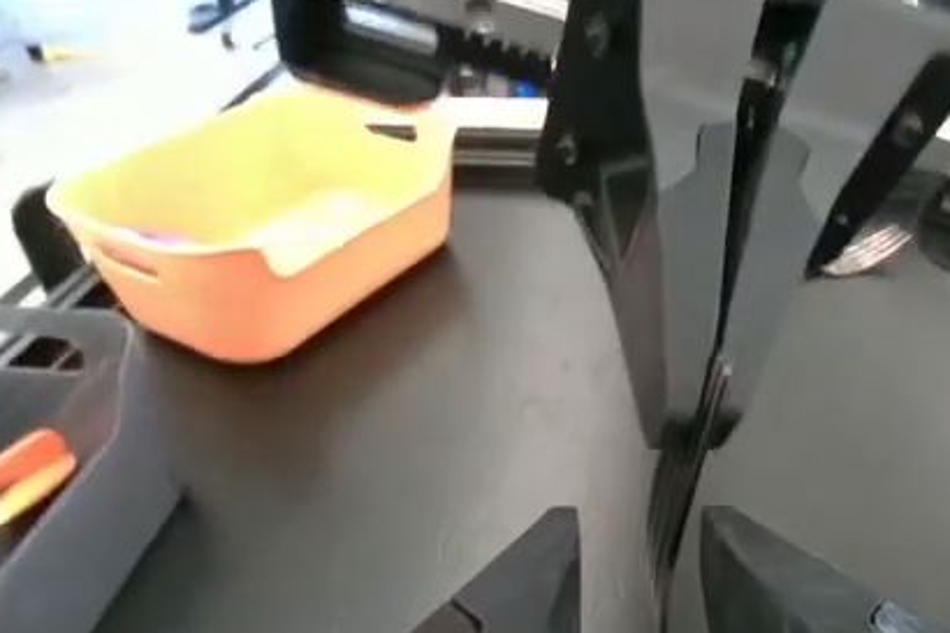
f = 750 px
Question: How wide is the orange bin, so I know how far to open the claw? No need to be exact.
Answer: 8 inches.

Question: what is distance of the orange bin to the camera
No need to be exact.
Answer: 20 inches.

